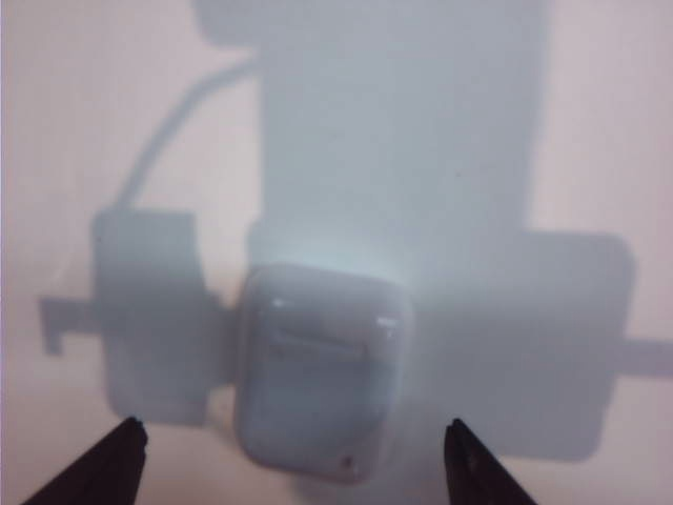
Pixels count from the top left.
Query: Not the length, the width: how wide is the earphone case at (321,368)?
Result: roughly 0.044m
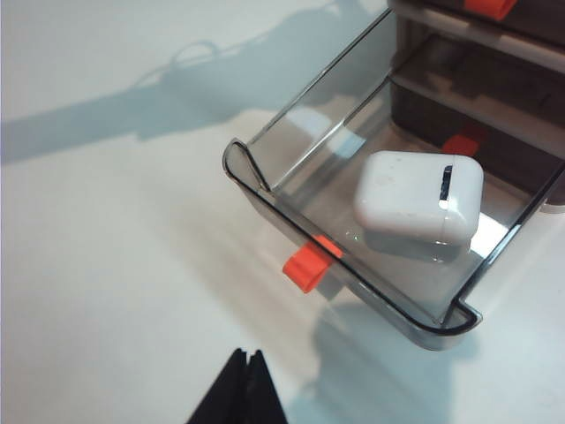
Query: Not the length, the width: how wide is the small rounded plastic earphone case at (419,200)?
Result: roughly 0.055m
